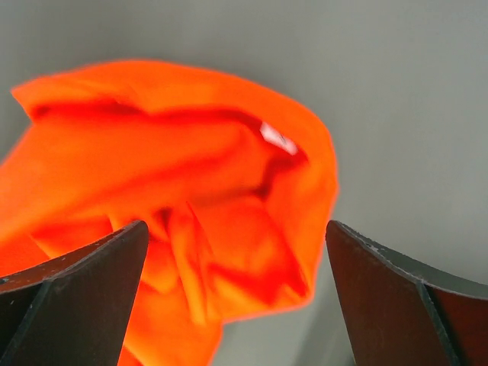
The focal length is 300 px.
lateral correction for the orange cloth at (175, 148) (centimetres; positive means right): -3.9
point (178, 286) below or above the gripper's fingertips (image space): below
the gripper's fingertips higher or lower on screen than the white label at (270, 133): lower
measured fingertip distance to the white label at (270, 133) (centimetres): 8.1
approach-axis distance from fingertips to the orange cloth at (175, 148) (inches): 2.3
